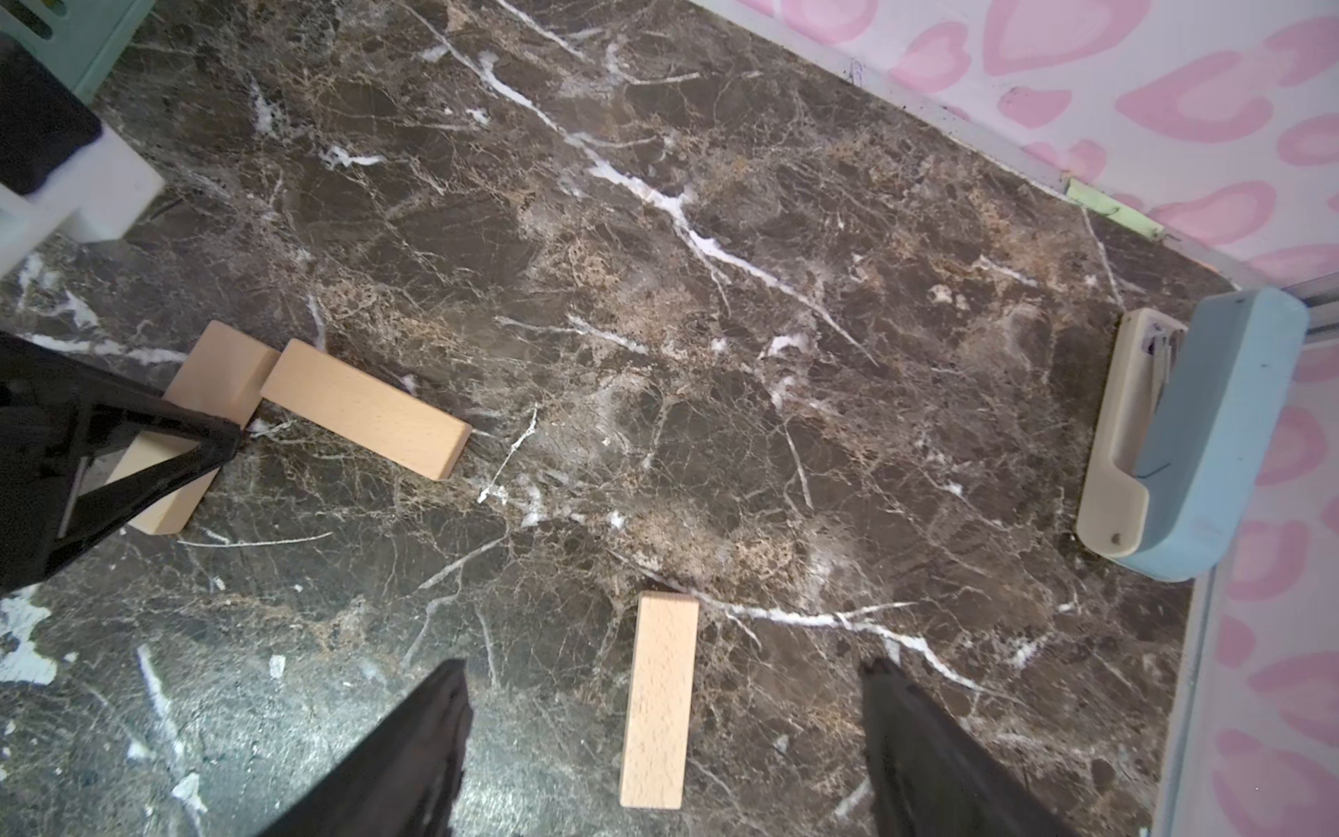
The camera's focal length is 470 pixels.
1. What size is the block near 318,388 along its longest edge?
around 9.3 cm
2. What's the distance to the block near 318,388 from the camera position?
around 22.1 cm
